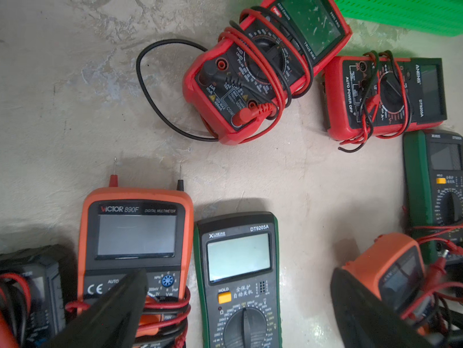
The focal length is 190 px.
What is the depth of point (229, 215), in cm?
19.7
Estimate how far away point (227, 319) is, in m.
0.181
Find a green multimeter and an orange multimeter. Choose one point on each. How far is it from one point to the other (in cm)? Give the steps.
Green multimeter: pixel (236, 239), depth ~ 18.6 cm
Orange multimeter: pixel (388, 268), depth ~ 19.7 cm
Difference across the image ~ 15.8 cm
Depth difference = 19.7 - 18.6 = 1.1 cm
Distance = sqrt(difference across the image**2 + depth difference**2) = sqrt(15.8**2 + 1.1**2) = 15.8 cm
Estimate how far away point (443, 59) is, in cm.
30.5
